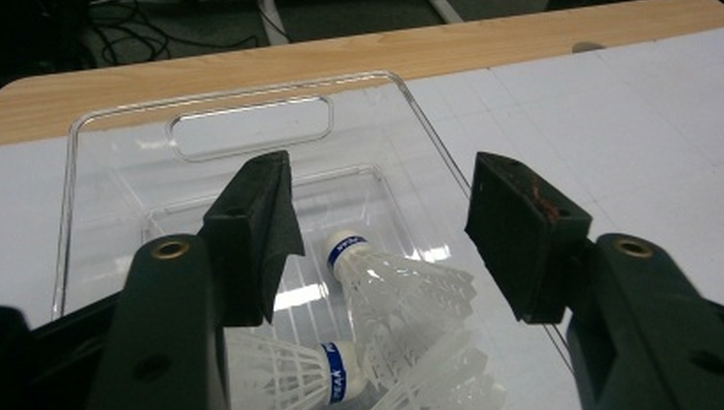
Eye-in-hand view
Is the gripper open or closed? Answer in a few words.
It is open
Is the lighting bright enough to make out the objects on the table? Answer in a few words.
Yes, bright enough
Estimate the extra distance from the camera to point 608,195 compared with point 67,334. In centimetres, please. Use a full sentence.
Seen from the camera, point 608,195 lies further off than point 67,334 by about 20.5 cm.
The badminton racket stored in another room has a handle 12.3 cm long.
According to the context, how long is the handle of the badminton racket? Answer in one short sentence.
The racket's handle is 12.3 cm long.
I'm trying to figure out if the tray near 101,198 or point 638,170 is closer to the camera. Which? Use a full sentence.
Of the tray near 101,198 and point 638,170, the one in front from the camera's view is the tray near 101,198.
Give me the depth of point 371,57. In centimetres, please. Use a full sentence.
From the lens, point 371,57 is about 36.6 cm away.
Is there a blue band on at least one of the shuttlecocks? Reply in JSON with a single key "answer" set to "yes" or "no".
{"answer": "yes"}
